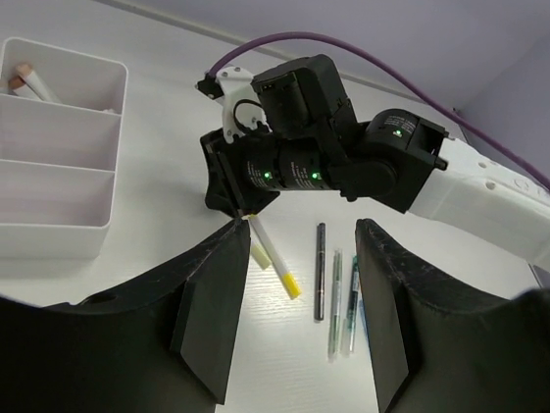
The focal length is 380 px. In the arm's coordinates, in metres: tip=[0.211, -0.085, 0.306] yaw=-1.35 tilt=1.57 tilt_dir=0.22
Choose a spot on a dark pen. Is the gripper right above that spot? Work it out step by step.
Dark pen: at (319, 302)
Spot straight below the gripper: (150, 378)
Gap right in the image ≈ 0.180 m
Gap up in the image ≈ 0.107 m
Image right, in the arm's axes = (cos(yaw), sin(yaw)) = (cos(-1.35), sin(-1.35)) = (0.219, -0.976)
Image up, in the arm's axes = (-sin(yaw), cos(yaw)) = (0.976, 0.219)
Move = gap right × image right + gap up × image up = 0.180 × (0.219, -0.976) + 0.107 × (0.976, 0.219) = (0.144, -0.152) m
Target = tip + move = (0.211, -0.085) + (0.144, -0.152) = (0.355, -0.237) m
Distance to move = √(0.144² + (-0.152)²) = 0.209 m
Lined up (within 0.02 m)? 0.209 ≥ 0.02, so no
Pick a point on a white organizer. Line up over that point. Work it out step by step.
White organizer: at (57, 147)
Spot straight below the gripper: (150, 378)
Gap right in the image ≈ -0.146 m
Gap up in the image ≈ 0.178 m
Image right, in the arm's axes = (cos(yaw), sin(yaw)) = (cos(-1.35), sin(-1.35)) = (0.219, -0.976)
Image up, in the arm's axes = (-sin(yaw), cos(yaw)) = (0.976, 0.219)
Move = gap right × image right + gap up × image up = -0.146 × (0.219, -0.976) + 0.178 × (0.976, 0.219) = (0.142, 0.181) m
Target = tip + move = (0.211, -0.085) + (0.142, 0.181) = (0.353, 0.096) m
Distance to move = √(0.142² + 0.181²) = 0.230 m
Lined up already (within 0.02 m)? 0.230 ≥ 0.02, so no
